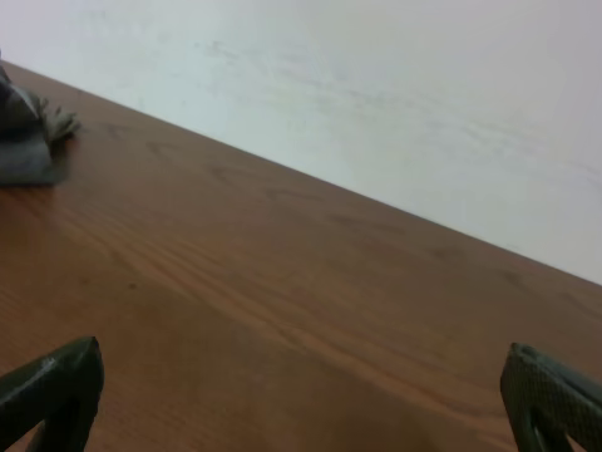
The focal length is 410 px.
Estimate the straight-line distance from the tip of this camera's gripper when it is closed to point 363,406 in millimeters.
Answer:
233

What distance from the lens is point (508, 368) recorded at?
0.095m

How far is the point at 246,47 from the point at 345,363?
491 mm

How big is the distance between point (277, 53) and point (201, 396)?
1.620ft

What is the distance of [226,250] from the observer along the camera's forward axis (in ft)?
1.408

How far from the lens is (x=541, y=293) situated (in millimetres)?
504

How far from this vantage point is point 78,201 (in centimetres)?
44.5

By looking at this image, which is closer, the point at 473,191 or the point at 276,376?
the point at 276,376

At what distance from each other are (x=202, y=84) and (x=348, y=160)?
0.892 feet

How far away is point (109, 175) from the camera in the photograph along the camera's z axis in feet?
1.674

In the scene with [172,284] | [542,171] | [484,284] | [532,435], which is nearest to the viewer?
[532,435]

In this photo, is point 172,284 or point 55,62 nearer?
point 172,284

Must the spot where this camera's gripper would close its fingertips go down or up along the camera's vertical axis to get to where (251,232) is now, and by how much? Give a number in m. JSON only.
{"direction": "up", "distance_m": 0.026}

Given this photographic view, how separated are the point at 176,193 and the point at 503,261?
44.2 centimetres

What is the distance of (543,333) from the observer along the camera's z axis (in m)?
0.432

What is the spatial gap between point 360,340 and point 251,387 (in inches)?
4.38

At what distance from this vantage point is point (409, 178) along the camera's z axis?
600 mm

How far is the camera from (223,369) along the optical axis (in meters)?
0.301

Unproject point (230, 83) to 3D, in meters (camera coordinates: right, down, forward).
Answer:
(-0.113, -0.227, 0.648)

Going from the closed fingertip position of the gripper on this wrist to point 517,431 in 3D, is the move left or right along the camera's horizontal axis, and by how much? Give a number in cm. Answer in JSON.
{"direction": "right", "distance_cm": 4.8}

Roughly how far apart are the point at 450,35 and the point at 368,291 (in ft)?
1.126

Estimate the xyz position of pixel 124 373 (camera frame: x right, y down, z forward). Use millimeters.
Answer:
(-121, 101, 279)

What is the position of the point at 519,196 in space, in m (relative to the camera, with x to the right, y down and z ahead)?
(0.299, -0.040, 0.552)

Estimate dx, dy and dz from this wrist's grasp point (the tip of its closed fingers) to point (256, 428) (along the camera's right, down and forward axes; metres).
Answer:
(-0.029, 0.099, 0.172)

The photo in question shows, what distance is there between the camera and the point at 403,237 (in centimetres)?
54.6

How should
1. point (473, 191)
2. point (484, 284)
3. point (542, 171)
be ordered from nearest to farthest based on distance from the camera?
point (484, 284)
point (542, 171)
point (473, 191)

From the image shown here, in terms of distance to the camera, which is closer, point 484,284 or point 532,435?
point 532,435
